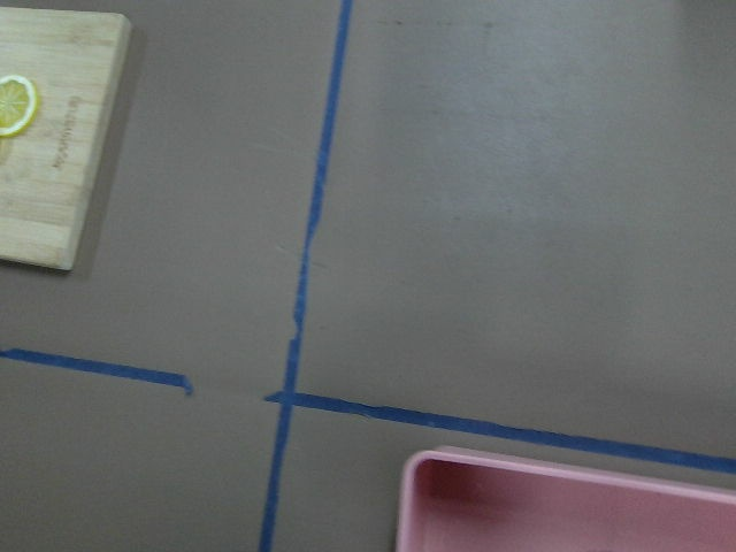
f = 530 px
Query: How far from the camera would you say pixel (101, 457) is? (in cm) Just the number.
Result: 43.9
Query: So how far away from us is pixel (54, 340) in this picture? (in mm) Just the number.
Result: 464
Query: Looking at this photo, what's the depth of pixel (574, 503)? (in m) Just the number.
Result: 0.376
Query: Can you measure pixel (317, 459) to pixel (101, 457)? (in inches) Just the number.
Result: 7.2
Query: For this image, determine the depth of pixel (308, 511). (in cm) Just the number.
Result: 40.5
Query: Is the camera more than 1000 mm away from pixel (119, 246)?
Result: No
